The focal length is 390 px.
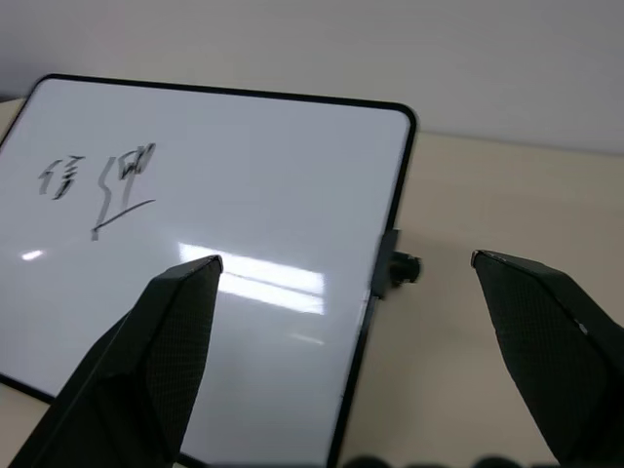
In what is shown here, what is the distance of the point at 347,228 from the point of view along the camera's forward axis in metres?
0.202

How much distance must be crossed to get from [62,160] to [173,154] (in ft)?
0.269

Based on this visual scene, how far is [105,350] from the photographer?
6.2 cm

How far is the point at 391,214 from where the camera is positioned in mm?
200

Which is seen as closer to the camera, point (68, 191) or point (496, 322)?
point (496, 322)

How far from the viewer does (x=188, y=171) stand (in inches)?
9.15

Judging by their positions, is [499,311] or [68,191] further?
[68,191]

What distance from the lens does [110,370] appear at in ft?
0.191

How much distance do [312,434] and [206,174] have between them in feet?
0.498

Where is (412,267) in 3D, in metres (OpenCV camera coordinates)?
(0.052, 0.017, 0.189)

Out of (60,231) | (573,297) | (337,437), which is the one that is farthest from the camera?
(60,231)

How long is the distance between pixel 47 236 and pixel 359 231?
0.191 metres

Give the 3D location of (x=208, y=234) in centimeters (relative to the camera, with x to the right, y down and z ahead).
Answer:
(-5.5, 0.0, 21.5)

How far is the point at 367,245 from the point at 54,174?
21.1 cm

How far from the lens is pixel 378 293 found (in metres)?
0.188

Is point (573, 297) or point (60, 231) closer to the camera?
point (573, 297)

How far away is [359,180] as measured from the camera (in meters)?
0.210

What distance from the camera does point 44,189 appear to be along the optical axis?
25.0 centimetres

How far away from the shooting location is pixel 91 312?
212mm

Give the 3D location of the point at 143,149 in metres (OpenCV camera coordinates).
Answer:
(-0.105, -0.054, 0.245)

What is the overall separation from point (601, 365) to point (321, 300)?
137mm

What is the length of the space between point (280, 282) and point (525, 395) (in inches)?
5.21

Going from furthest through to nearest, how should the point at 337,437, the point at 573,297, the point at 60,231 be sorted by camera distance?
the point at 60,231 → the point at 337,437 → the point at 573,297
